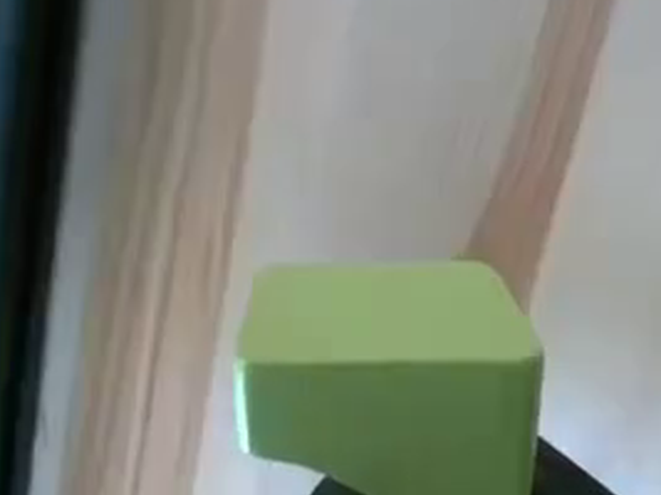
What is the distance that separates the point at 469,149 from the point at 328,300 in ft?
0.21

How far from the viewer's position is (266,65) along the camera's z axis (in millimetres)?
154

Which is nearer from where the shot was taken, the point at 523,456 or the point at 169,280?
the point at 523,456

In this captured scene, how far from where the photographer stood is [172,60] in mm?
158

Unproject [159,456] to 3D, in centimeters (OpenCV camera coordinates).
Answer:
(-3.6, 4.4, 16.8)

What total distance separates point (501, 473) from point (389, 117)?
87 millimetres

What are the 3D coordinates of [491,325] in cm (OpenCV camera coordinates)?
(1.6, 0.8, 8.0)

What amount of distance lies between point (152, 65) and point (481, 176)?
0.218 ft

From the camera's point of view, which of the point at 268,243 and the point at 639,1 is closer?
the point at 639,1

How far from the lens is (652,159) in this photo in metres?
0.14

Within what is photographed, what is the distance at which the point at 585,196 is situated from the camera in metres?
0.14

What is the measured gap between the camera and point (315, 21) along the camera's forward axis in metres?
0.15

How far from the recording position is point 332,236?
15.3 cm

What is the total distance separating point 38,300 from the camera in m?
0.17

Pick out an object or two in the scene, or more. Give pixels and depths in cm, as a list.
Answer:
- lime green block (389, 352): 7.5 cm

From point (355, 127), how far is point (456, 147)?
0.02 meters

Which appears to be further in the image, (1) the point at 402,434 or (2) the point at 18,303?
(2) the point at 18,303

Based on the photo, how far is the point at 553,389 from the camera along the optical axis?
0.474 feet
